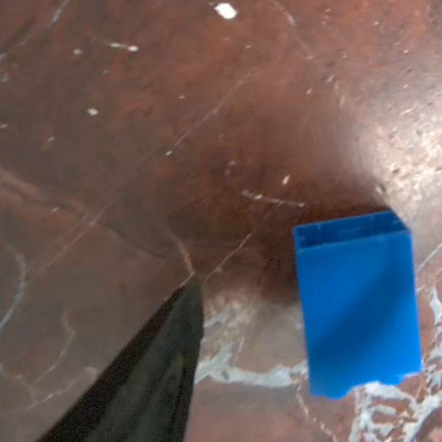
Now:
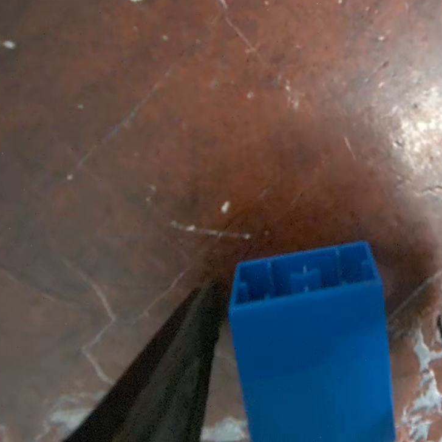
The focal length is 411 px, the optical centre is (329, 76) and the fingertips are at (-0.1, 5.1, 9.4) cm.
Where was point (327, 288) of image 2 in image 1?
[370, 236]
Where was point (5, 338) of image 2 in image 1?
[104, 289]
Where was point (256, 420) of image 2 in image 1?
[314, 351]
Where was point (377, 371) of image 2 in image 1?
[406, 311]
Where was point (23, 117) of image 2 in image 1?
[138, 104]
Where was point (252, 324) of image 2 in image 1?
[315, 263]
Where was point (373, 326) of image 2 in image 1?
[404, 271]
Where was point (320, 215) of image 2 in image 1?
[358, 189]
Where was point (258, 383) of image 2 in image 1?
[319, 316]
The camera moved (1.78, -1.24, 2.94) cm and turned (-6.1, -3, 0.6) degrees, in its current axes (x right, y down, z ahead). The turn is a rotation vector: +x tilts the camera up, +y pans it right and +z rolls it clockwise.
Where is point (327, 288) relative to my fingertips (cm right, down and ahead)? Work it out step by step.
Match in image 1: (370, 236)
Lens distortion: small
With the camera's turn undone = (370, 236) rotated by (6.1, 3, -0.6) degrees = (391, 188)
Parallax in y = 188 - 288 = -100 px
Pixels from centre = 188 - 76 = 112 px
Depth = (focal length * move down - pixels from centre * move ahead) / parallax = (411 * (-1.24) - 112 * 2.94) / (-100) = (-509.64 - 329.28) / (-100) = -838.92 / (-100) = 8.4 cm
Right of the camera: about 0.0 cm
Down from the camera: about 4.1 cm
From the fingertips = (right, down, depth) - fingertips = (0.0, 4.1, 8.4) - (-0.1, 5.1, 9.4) = (0.1, -1.0, -1.0) cm
Would closing now pinch that exact spot? maybe
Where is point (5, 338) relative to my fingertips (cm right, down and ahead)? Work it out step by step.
Match in image 1: (104, 289)
Lens distortion: small
With the camera's turn undone = (104, 289) rotated by (6.1, 3, -0.6) degrees = (143, 234)
Parallax in x = 143 - 5 = 138 px
Pixels from centre = 143 - 329 = -186 px
Depth = (focal length * move right - pixels from centre * move ahead) / parallax = (411 * 1.78 - (-186) * 2.94) / 138 = (731.58 - (-546.84)) / 138 = 1278.42 / 138 = 9.3 cm
Right of the camera: about -7.3 cm
Down from the camera: about 5.6 cm
From the fingertips = (right, down, depth) - fingertips = (-7.3, 5.6, 9.3) - (-0.1, 5.1, 9.4) = (-7.2, 0.5, -0.1) cm
Would closing now pinch that exact spot? no
